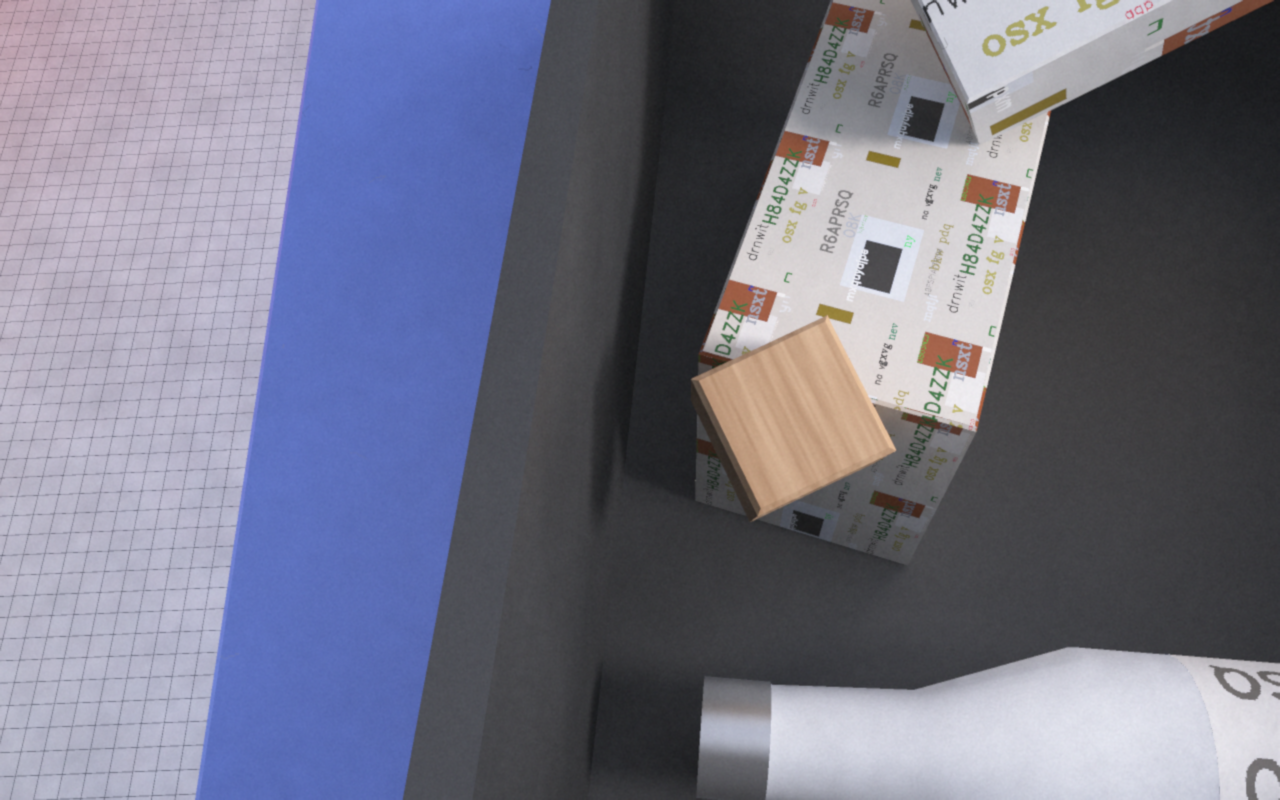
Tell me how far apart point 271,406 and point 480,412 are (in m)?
0.22

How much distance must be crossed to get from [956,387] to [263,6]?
1.29 m

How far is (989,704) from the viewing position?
269 millimetres

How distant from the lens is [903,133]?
30.0 cm

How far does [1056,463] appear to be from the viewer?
35.2 cm

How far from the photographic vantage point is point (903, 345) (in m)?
0.27

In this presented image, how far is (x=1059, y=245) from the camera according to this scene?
39.1cm

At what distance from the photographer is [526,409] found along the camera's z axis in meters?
0.18

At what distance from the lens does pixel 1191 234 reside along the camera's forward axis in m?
0.39

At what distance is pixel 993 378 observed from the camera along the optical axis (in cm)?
36.7

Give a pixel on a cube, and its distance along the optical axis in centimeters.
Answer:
(789, 418), 23.4 centimeters

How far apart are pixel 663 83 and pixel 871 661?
0.723 ft

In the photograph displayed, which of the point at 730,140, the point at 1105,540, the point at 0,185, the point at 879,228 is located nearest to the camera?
the point at 879,228

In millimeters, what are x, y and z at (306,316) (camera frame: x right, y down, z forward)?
(-117, -29, 392)

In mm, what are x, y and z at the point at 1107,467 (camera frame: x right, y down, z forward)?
(147, 21, 351)

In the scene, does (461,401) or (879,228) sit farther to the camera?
(461,401)

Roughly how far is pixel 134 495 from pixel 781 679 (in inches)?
34.61

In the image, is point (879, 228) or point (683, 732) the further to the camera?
point (683, 732)
